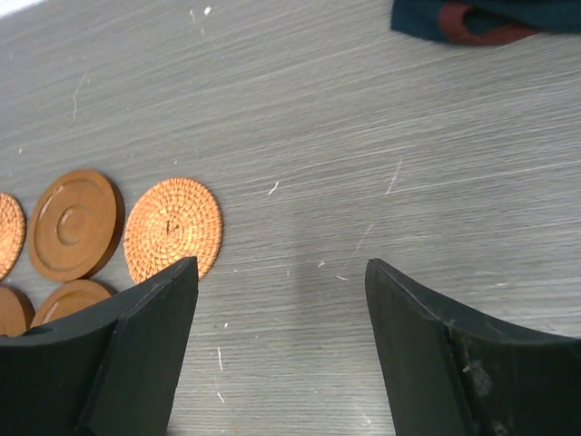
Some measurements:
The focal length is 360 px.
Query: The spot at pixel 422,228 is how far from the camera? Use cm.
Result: The depth is 24.1 cm.
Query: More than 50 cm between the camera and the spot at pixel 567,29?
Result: no
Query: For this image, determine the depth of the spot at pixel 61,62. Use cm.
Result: The spot at pixel 61,62 sits about 41.1 cm away.
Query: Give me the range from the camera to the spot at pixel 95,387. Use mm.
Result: 69 mm or so.
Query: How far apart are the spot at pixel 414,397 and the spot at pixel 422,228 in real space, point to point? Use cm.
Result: Around 16.4 cm, point to point.
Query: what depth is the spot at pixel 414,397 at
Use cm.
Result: 9.4 cm or so.
